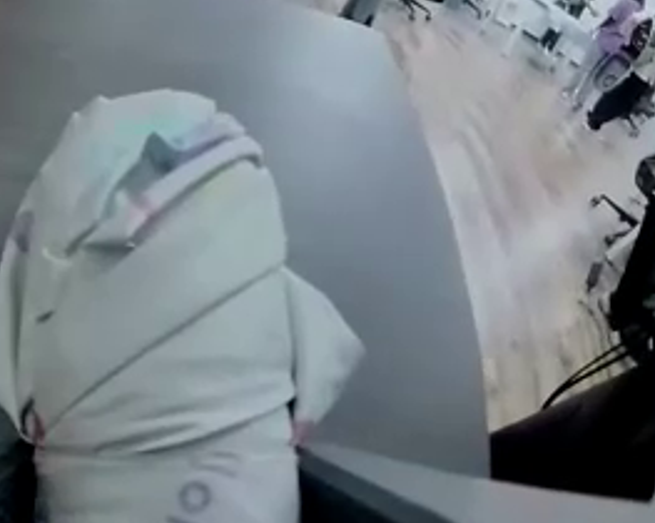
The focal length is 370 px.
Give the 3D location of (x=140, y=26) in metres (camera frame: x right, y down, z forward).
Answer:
(-0.130, -0.190, 0.241)

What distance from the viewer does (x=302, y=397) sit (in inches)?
4.00

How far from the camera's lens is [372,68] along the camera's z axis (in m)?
0.334

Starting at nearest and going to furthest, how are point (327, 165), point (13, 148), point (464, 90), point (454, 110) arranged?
point (13, 148) → point (327, 165) → point (454, 110) → point (464, 90)

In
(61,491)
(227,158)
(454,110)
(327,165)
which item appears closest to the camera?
(61,491)

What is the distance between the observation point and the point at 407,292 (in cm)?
18.5

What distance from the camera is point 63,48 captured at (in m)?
0.189

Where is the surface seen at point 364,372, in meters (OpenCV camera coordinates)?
(0.016, 0.042, 0.150)

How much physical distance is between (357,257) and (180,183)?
0.107 m

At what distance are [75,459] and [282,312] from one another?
0.065 m

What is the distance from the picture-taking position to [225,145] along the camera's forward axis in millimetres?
100

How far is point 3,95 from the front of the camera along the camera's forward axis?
0.144 metres

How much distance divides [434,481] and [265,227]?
0.246 feet

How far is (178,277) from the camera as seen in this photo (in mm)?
84

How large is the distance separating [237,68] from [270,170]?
109 millimetres

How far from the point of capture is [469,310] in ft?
0.647

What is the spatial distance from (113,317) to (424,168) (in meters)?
0.227

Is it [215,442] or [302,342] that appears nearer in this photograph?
[215,442]

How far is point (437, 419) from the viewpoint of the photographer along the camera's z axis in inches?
6.06

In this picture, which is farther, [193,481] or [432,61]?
[432,61]

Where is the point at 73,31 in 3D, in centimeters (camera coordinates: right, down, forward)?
(-17.0, -17.8, 20.6)

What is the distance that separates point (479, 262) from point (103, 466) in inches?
60.79
